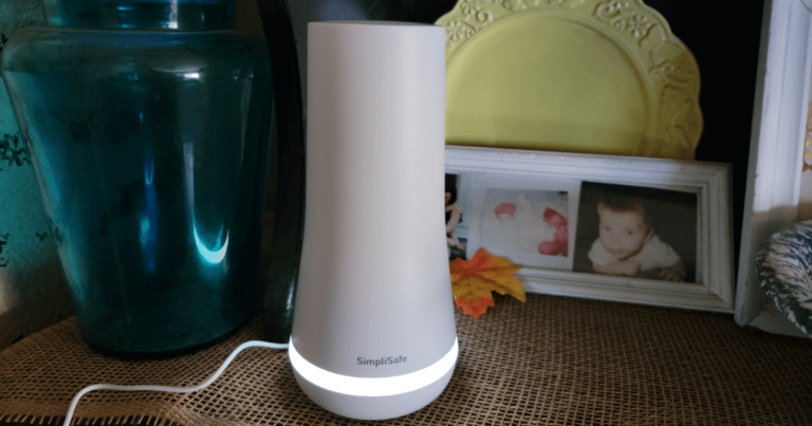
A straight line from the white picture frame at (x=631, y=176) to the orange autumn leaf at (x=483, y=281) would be 123 mm long.
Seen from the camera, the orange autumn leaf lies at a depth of 492 mm.
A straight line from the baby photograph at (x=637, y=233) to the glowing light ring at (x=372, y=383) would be 215 mm long.
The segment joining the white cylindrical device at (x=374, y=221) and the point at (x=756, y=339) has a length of 262 mm.
